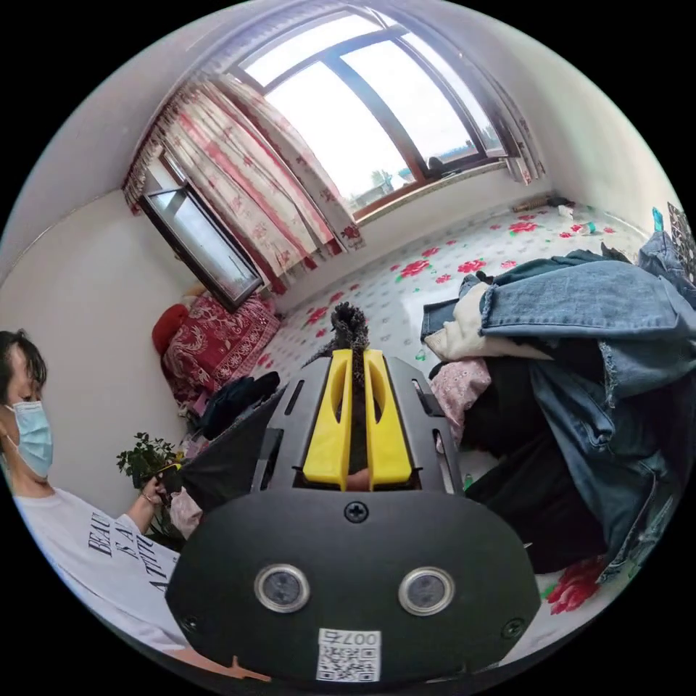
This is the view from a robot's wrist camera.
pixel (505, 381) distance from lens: 0.31 m.
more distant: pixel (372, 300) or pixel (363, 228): Pixel (363, 228).
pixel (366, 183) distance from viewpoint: 1.35 m.
